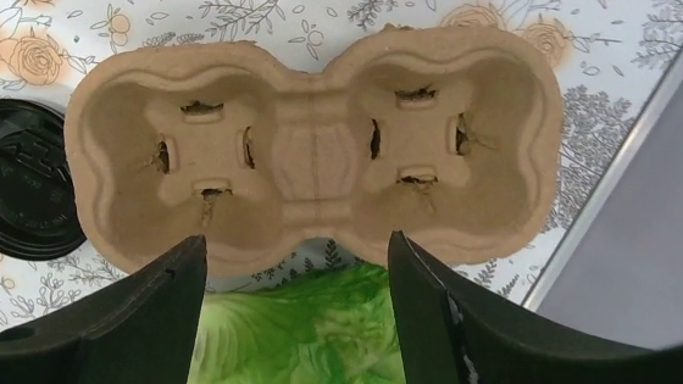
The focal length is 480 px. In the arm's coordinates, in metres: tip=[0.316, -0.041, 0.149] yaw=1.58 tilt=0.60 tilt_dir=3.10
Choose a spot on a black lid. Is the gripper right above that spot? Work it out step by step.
Black lid: pixel (1, 167)
Where the gripper would land: (295, 186)
Offset right in the picture: about -0.166 m
Offset up in the picture: about -0.004 m
Picture right, in the arm's axes = (cos(yaw), sin(yaw)) = (cos(1.58), sin(1.58)) = (-0.009, 1.000)
Picture up, in the arm's axes = (-sin(yaw), cos(yaw)) = (-1.000, -0.009)
Move = offset right * picture right + offset up * picture up = -0.166 * (-0.009, 1.000) + (-0.004) * (-1.000, -0.009) = (0.005, -0.166) m
New position = tip + move = (0.316, -0.041) + (0.005, -0.166) = (0.321, -0.207) m
Distance to move = sqrt(0.005^2 + (-0.166)^2) = 0.166 m
Lined up (within 0.02 m)? 0.166 >= 0.02, so no
